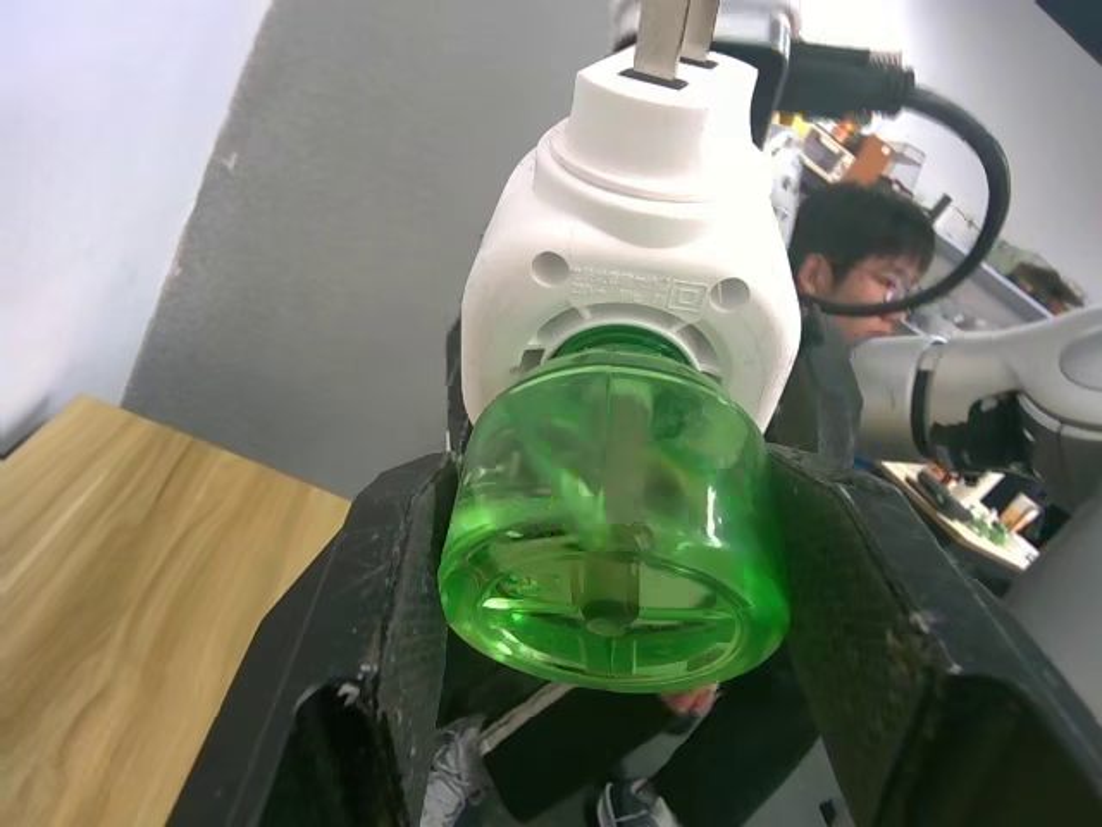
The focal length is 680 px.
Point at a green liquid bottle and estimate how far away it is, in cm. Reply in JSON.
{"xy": [610, 564], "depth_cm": 7.7}
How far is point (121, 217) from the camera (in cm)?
48.0
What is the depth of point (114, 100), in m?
0.40
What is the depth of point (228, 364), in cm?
73.5
